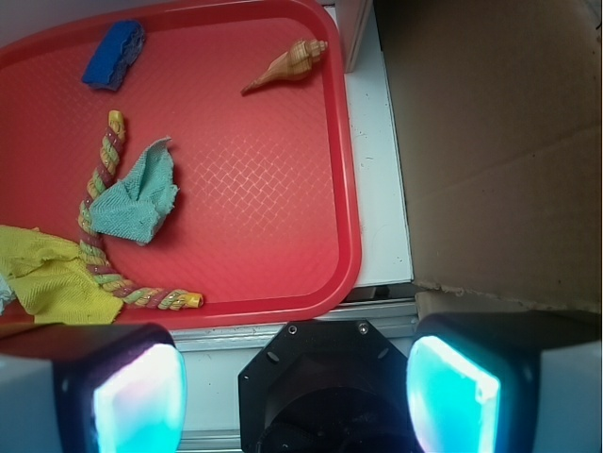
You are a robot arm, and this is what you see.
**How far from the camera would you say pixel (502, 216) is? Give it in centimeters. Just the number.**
16.7

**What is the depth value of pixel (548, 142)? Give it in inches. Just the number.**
5.1

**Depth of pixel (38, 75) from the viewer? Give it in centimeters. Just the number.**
30.3

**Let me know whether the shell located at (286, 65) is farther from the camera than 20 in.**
no

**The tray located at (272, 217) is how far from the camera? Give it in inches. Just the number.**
11.3

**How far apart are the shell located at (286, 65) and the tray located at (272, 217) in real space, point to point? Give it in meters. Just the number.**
0.134

